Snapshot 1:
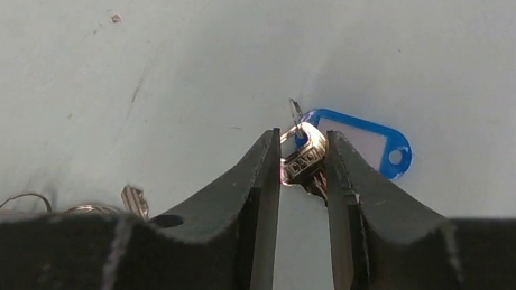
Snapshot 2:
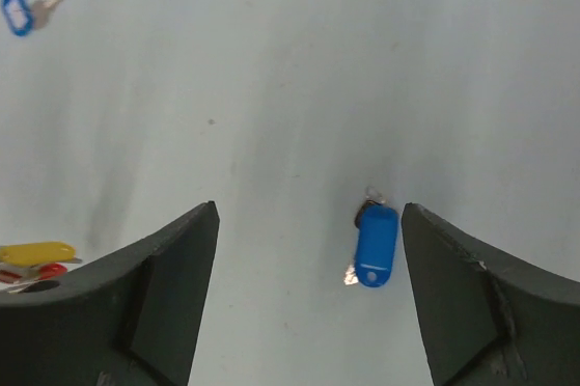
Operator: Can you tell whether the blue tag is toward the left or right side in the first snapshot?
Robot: right
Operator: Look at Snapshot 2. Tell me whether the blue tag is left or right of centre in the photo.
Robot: left
